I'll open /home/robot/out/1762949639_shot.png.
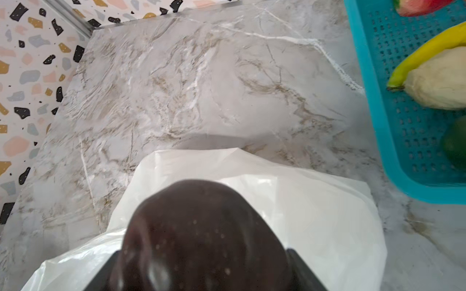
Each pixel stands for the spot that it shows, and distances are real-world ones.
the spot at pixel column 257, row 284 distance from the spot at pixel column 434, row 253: 12.9 inches
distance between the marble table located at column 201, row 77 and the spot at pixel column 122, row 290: 18.8 inches
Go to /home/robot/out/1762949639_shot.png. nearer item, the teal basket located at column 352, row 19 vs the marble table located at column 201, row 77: the teal basket
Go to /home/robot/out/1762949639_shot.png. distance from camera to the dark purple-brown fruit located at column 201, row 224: 2.8 inches
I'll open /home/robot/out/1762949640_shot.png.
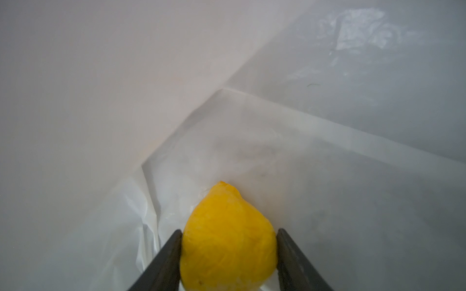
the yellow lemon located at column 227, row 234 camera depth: 3.2 inches
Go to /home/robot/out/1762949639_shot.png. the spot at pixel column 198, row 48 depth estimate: 21.3 inches
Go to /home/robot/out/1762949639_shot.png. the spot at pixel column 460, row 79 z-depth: 11.6 inches
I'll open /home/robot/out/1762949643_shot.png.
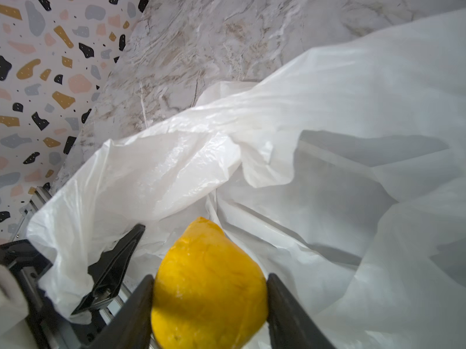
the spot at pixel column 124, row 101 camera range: 18.8 inches
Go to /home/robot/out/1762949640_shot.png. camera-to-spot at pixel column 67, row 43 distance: 9.3 inches
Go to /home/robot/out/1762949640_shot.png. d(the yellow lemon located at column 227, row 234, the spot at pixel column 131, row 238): 4.6 inches
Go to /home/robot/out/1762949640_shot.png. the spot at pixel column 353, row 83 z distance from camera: 4.4 inches
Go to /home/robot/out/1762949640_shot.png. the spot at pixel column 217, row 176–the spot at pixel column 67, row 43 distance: 12.0 inches
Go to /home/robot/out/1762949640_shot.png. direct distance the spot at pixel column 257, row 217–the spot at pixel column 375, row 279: 3.0 inches
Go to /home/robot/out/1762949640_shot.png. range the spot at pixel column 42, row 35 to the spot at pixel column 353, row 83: 17.6 inches
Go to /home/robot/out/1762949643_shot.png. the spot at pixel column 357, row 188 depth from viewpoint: 10.3 inches
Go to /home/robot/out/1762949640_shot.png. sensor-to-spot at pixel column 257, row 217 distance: 3.6 inches
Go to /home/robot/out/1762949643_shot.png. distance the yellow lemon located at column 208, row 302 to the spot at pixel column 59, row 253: 4.0 inches
